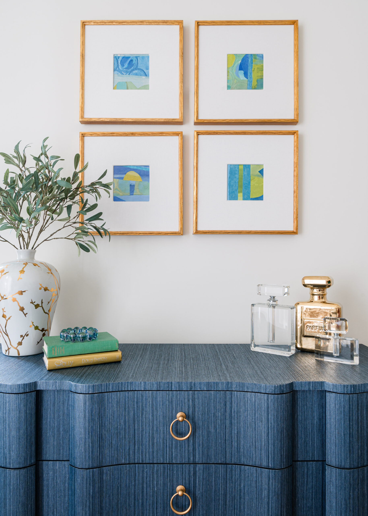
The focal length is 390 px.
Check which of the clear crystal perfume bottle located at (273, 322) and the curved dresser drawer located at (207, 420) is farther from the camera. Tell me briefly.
The clear crystal perfume bottle is further away.
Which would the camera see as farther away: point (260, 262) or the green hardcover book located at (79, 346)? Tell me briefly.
Probably point (260, 262).
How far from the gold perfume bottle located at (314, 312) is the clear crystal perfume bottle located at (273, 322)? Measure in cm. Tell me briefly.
Around 13.2 centimetres.
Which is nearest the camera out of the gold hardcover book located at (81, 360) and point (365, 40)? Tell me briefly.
Going with the gold hardcover book located at (81, 360).
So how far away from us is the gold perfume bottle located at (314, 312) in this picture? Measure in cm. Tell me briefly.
Roughly 116.1 centimetres.
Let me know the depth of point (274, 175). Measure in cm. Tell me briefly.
The depth is 129.4 centimetres.
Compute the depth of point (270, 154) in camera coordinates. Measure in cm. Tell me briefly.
129.4 centimetres.
